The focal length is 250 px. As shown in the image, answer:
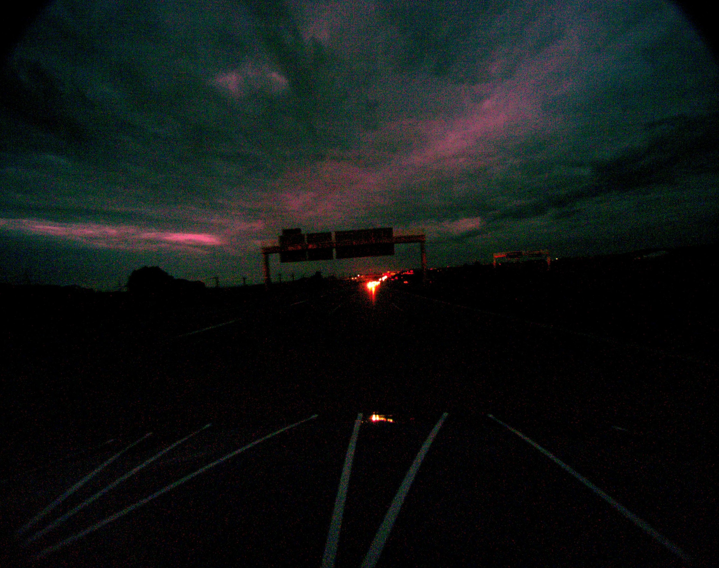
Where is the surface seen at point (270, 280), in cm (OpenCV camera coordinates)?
(-1421, -105, 3984)

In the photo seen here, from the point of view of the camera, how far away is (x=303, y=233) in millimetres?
39634

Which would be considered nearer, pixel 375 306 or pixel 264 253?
pixel 375 306

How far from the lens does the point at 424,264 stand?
3733 cm

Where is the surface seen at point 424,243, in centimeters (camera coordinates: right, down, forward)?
(941, -643, 3725)

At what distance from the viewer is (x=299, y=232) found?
39.7 m

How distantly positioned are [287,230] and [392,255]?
55.6ft

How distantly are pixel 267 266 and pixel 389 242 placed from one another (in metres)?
19.1

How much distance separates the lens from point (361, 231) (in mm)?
35735

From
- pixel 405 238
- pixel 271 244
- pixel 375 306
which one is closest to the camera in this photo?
pixel 375 306

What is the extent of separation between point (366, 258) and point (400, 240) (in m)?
7.32

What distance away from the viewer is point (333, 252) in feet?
130

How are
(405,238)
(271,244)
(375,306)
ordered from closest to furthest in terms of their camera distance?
1. (375,306)
2. (405,238)
3. (271,244)

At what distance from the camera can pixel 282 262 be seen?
40.2 meters

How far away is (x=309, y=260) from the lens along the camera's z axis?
3985 centimetres

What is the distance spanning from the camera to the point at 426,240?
122ft

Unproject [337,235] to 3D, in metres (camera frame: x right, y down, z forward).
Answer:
(-3.62, -7.90, 39.22)

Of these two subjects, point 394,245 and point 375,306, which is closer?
point 375,306

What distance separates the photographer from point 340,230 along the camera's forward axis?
129 feet

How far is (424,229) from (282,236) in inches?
862

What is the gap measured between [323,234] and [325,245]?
233 centimetres

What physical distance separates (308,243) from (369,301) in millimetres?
19842

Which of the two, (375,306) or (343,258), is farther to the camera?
(343,258)
